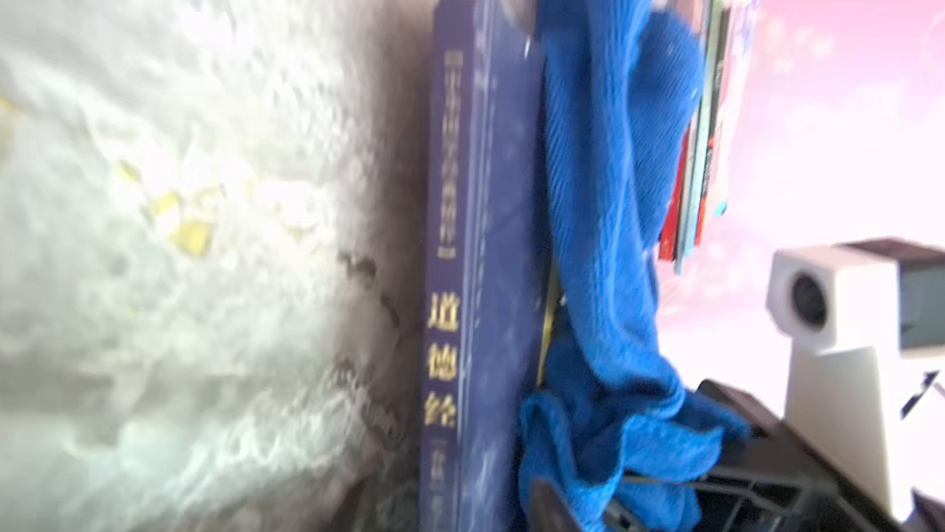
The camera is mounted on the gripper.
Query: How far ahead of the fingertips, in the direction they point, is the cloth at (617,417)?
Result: approx. 0.041 meters
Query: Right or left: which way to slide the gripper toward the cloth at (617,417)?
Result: right
